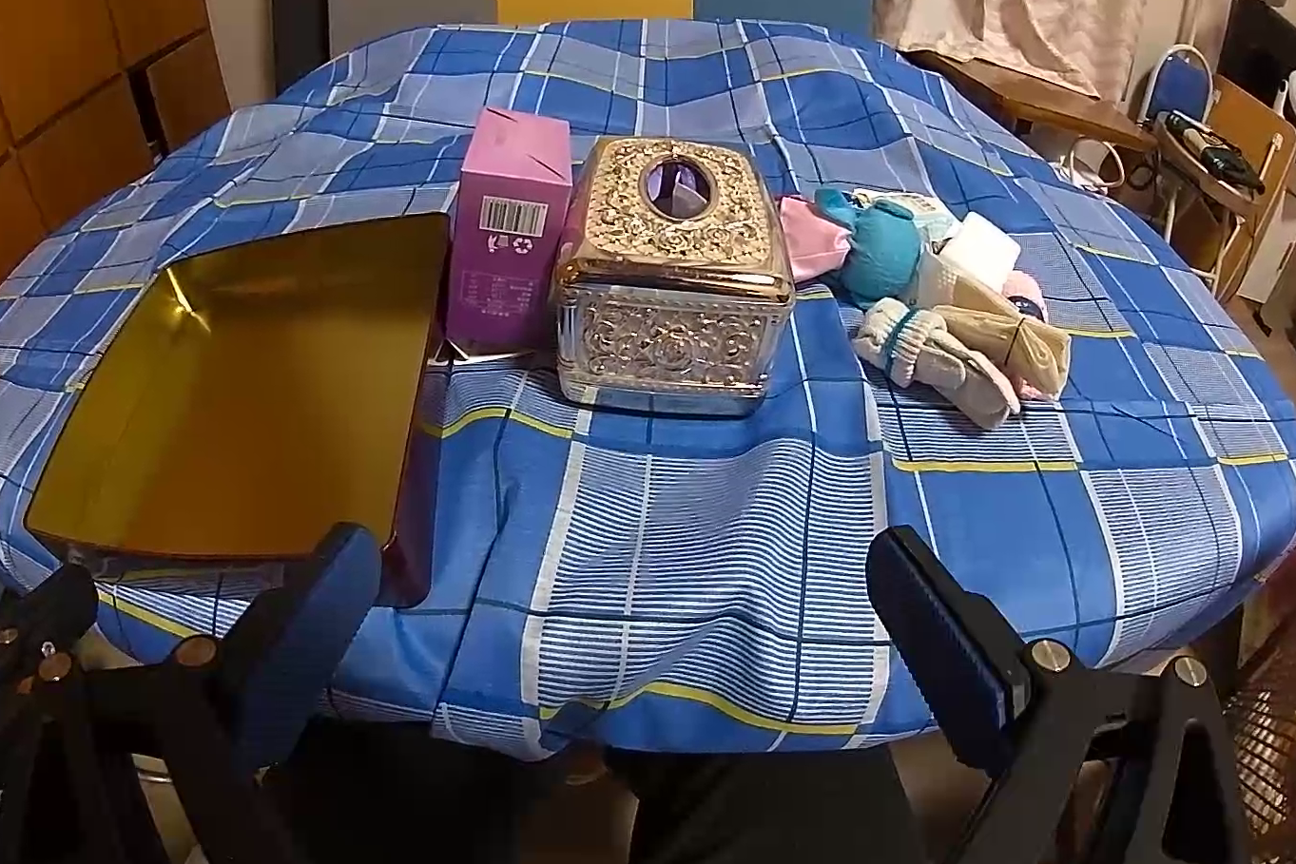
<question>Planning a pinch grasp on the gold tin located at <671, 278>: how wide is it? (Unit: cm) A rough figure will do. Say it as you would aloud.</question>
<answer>eleven centimetres</answer>
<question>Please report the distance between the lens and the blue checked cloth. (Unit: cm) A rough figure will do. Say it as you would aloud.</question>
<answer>twenty-four centimetres</answer>
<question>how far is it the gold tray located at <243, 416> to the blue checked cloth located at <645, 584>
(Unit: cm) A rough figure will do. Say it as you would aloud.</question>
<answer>twenty-eight centimetres</answer>
